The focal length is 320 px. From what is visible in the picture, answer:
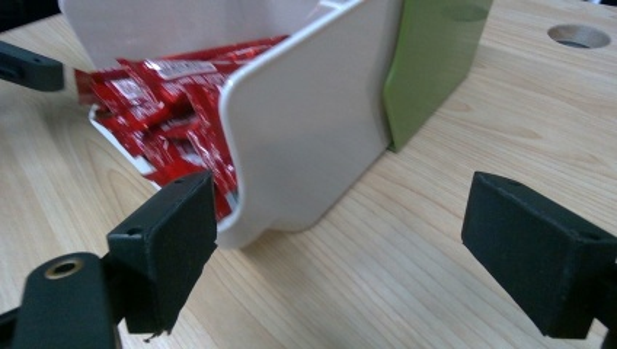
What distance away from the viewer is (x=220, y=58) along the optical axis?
7.43 inches

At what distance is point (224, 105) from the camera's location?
8.9 centimetres

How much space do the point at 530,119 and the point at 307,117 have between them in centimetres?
19.5

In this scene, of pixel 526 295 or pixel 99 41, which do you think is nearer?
pixel 526 295

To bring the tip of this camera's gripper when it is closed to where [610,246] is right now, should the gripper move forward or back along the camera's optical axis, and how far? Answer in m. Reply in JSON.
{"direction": "back", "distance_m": 0.053}

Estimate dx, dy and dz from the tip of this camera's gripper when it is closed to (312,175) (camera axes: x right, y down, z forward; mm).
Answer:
(-7, -6, 40)

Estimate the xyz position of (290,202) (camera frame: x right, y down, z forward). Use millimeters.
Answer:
(-8, 13, 149)

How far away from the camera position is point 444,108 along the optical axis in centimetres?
24.6

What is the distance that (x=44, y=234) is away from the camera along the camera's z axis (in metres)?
0.196

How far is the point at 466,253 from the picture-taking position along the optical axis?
16.6cm

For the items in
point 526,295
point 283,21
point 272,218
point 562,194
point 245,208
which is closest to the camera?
point 526,295

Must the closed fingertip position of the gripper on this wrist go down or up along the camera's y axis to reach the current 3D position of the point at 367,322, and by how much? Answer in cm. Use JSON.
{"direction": "down", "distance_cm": 6.3}

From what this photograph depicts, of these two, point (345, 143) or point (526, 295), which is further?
point (345, 143)

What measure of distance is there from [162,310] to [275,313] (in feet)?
0.321

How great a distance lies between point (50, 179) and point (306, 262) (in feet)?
0.655

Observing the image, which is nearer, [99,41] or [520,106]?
[99,41]

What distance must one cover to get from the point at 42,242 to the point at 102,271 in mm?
183

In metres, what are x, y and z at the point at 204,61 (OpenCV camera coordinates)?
(-0.060, -0.065, 0.183)

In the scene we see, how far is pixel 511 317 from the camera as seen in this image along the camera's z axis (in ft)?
0.473

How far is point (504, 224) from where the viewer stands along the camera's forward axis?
8.0 centimetres

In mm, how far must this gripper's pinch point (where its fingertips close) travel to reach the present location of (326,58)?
48

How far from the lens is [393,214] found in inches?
7.31

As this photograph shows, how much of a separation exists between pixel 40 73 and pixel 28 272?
0.382 ft

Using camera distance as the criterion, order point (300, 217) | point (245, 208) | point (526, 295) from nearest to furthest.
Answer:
point (526, 295) → point (245, 208) → point (300, 217)

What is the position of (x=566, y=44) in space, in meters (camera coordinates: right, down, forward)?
(0.265, -0.133, 0.322)

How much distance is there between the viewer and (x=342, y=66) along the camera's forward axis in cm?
12.4

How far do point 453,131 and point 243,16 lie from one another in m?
0.172
